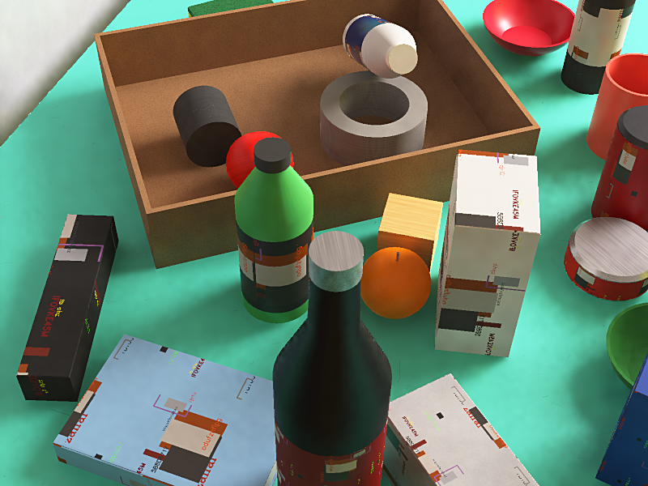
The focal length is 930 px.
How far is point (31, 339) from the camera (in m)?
0.795
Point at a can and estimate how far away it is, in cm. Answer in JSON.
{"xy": [608, 258], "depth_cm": 87.0}
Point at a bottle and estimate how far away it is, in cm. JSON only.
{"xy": [331, 379], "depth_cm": 55.3}
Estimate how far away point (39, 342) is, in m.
0.793
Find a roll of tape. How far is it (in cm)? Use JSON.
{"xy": [371, 101], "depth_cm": 104.7}
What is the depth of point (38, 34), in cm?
113.4
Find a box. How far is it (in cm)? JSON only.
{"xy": [487, 252], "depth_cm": 73.9}
